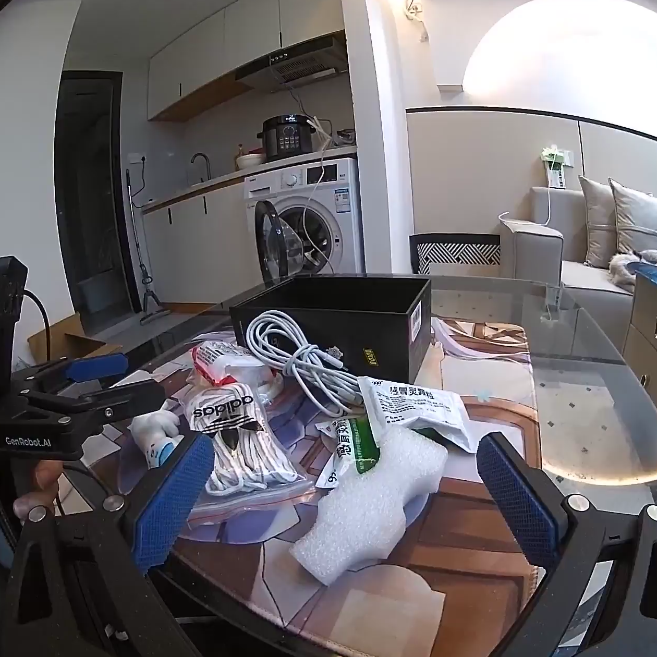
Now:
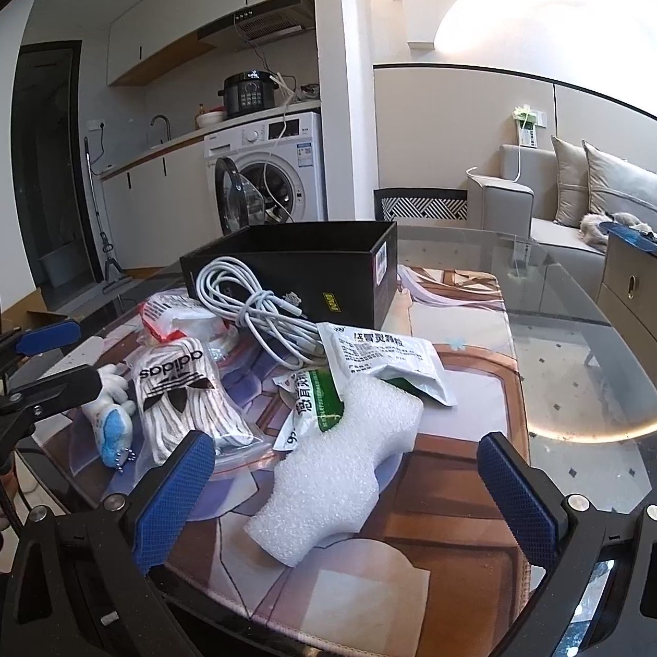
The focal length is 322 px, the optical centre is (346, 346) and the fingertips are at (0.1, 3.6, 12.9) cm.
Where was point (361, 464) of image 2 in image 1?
[391, 501]
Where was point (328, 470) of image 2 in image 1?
[364, 506]
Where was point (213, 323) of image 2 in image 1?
[261, 370]
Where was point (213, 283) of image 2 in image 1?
[262, 334]
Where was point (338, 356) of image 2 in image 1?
[376, 408]
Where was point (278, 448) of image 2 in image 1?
[320, 485]
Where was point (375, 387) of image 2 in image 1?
[407, 437]
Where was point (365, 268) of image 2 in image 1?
[402, 328]
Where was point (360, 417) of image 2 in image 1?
[393, 462]
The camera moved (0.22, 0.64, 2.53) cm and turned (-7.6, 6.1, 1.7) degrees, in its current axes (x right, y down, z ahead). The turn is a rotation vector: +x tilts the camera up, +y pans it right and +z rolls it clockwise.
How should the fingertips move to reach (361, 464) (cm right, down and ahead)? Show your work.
In image 1: (391, 501)
Lens distortion: too large to triangulate
Depth ≈ 12.1 cm
Right of the camera ≈ 0.6 cm
Down from the camera ≈ 4.7 cm
From the fingertips = (right, down, depth) − fingertips = (0.6, 4.7, 12.1) − (0.1, 3.6, 12.9) = (0.5, 1.1, -0.8) cm
Between the fingers? yes
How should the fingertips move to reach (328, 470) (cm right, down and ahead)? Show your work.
In image 1: (364, 506)
Lens distortion: too large to triangulate
Depth ≈ 11.9 cm
Right of the camera ≈ -0.7 cm
Down from the camera ≈ 4.9 cm
From the fingertips = (right, down, depth) − fingertips = (-0.7, 4.9, 11.9) − (0.1, 3.6, 12.9) = (-0.8, 1.3, -1.0) cm
Between the fingers? yes
